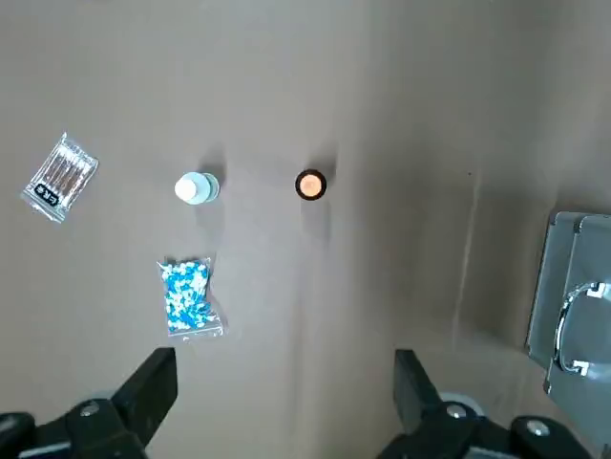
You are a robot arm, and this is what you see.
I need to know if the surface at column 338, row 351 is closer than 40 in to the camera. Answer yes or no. yes
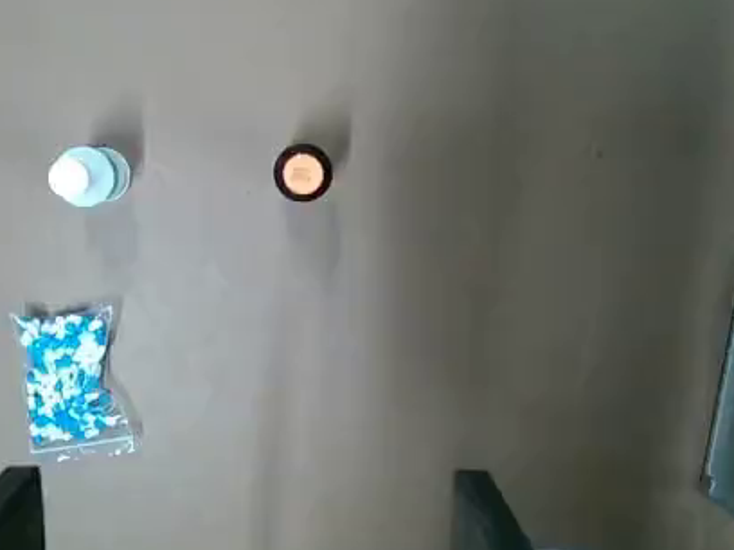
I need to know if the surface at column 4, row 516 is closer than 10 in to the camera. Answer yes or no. yes
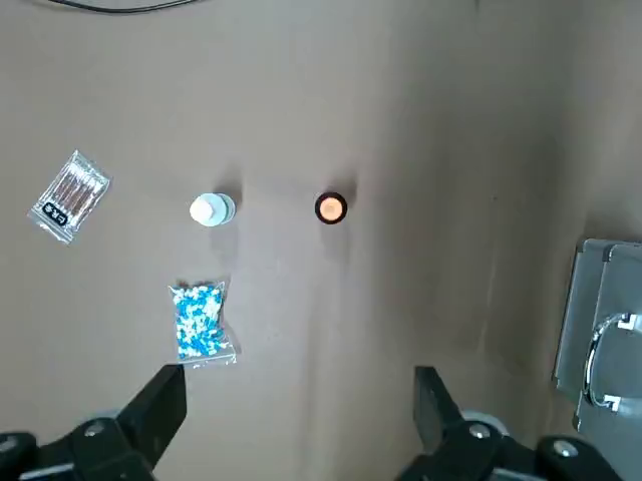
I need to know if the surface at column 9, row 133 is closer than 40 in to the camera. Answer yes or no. yes
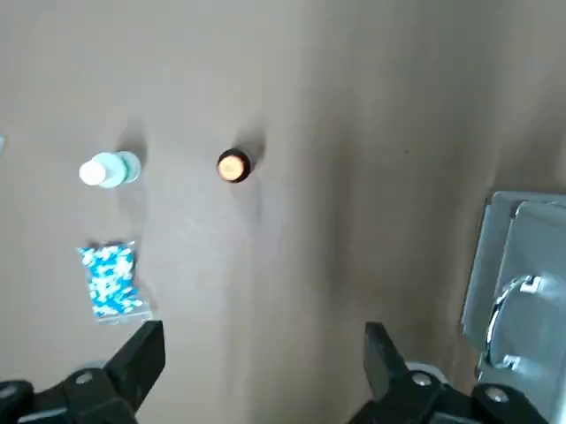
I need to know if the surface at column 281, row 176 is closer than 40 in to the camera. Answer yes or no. yes
